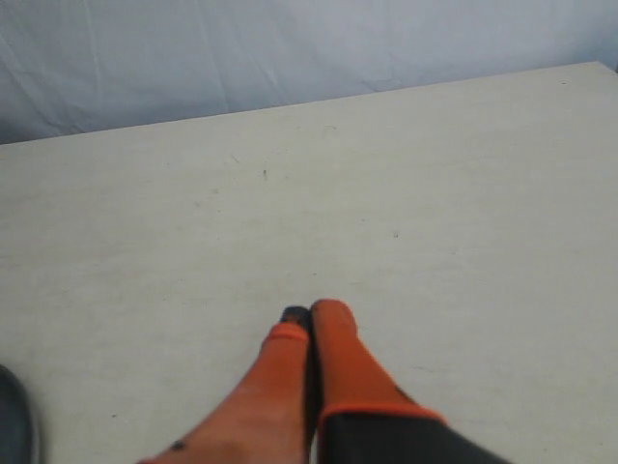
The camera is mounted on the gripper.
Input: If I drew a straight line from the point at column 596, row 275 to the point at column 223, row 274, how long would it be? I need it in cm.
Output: ~28.2 cm
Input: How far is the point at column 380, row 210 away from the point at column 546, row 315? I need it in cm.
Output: Estimated: 16.4 cm.
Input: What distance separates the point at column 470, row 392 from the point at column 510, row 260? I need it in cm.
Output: That's roughly 12.1 cm.
